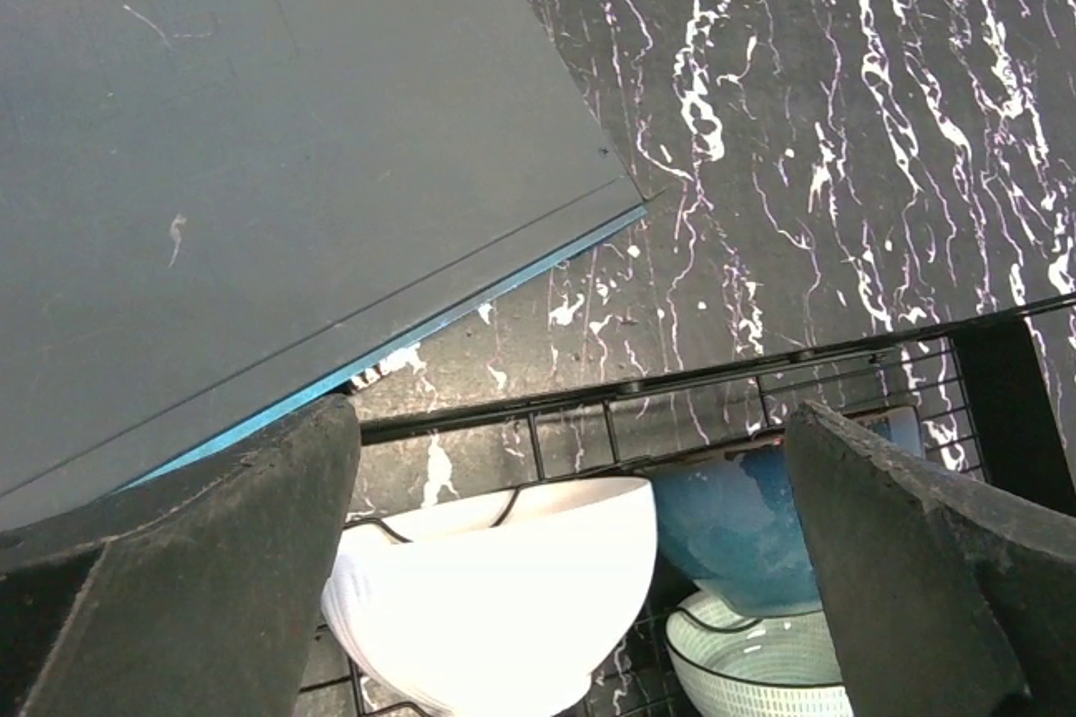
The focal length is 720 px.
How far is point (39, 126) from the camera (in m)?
0.246
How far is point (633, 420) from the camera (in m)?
0.364
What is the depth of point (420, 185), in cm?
29.8
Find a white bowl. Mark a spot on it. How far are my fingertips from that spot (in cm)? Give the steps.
Where the fingertips would meet: pixel (569, 411), depth ~ 14.9 cm
White bowl: pixel (479, 613), depth ~ 20.8 cm
Forward = object depth - fingertip depth = 20.8 - 14.9 = 5.9 cm
Right of the fingertips ~ -2.7 cm
Down from the fingertips ~ 6.6 cm
Straight-line distance = sqrt(forward**2 + right**2 + down**2) = sqrt(5.9**2 + (-2.7)**2 + 6.6**2) = 9.3 cm
